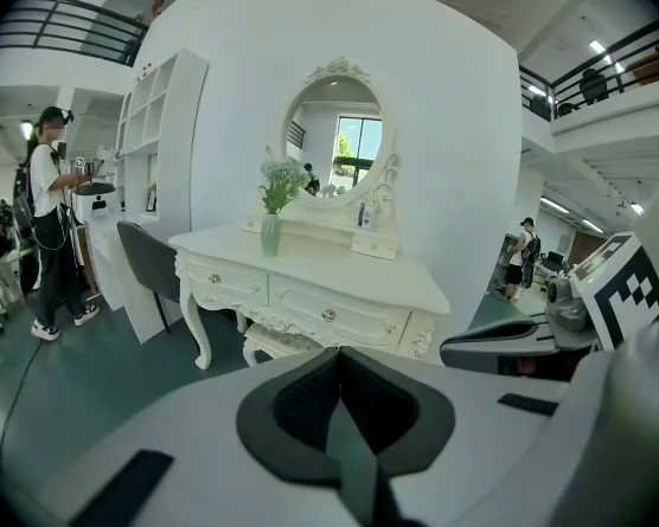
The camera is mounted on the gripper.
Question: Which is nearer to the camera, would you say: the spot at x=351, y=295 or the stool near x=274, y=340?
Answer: The spot at x=351, y=295

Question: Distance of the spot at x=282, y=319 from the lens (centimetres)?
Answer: About 55 centimetres

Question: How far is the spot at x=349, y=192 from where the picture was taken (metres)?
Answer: About 0.75 metres

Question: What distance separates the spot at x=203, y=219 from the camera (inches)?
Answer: About 42 inches

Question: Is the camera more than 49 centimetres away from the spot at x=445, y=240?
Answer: Yes

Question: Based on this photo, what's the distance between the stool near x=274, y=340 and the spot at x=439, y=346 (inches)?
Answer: About 36 inches

